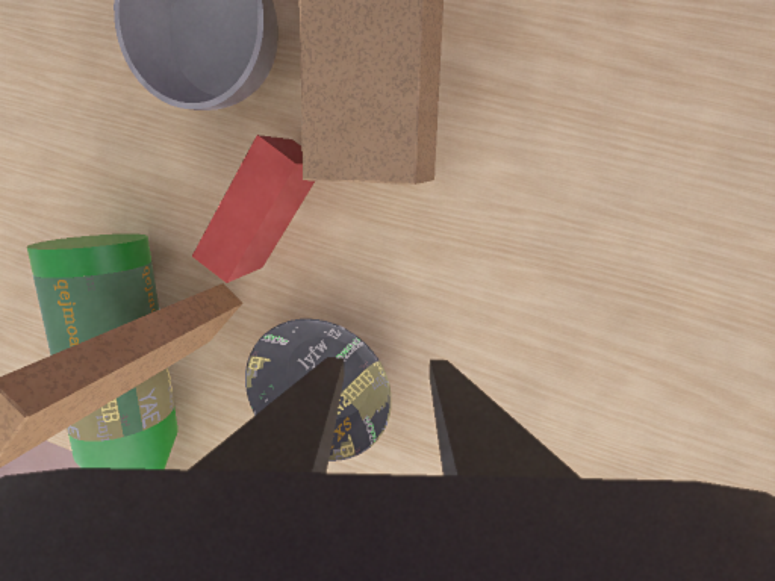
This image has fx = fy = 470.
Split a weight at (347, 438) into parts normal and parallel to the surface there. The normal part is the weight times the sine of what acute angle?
43 degrees.

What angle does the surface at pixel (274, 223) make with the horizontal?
90 degrees.

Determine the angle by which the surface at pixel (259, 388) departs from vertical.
39 degrees.

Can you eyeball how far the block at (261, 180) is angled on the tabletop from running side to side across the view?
55 degrees.

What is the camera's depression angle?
70 degrees.

